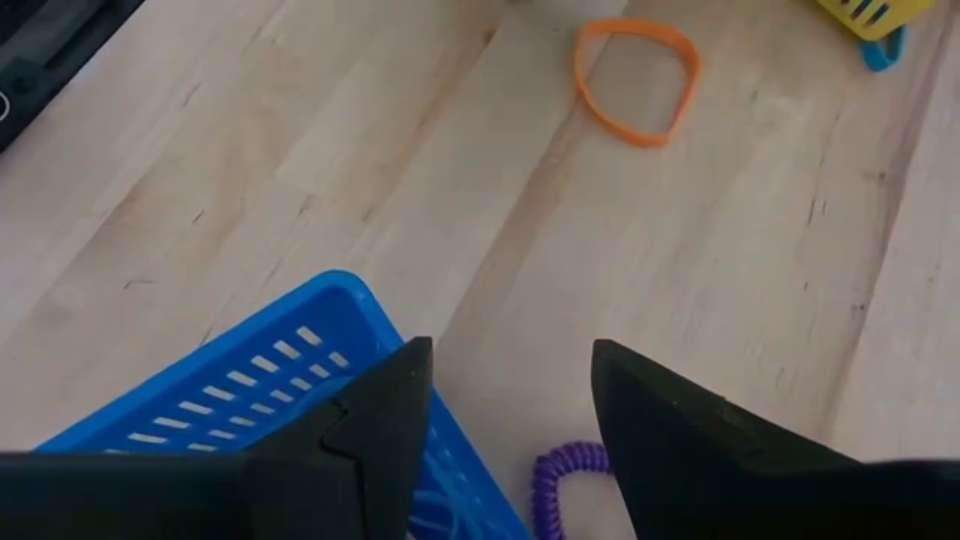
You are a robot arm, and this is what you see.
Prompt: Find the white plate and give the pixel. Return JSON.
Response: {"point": null}

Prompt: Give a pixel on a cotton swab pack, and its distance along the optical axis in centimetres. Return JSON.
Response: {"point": null, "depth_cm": null}

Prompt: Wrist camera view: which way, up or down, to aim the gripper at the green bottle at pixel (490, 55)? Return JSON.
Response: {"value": null}

Prompt: Point to the purple coil. Return JSON.
Response: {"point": [552, 467]}

